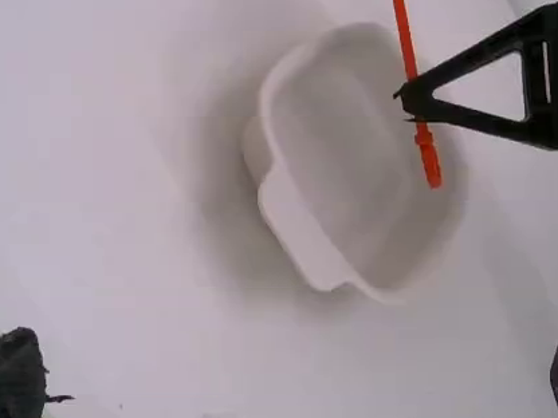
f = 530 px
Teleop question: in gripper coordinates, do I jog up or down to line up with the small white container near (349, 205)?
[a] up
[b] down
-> [b]
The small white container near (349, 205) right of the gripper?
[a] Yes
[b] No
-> [a]
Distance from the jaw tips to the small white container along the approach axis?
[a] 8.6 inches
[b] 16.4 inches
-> [a]
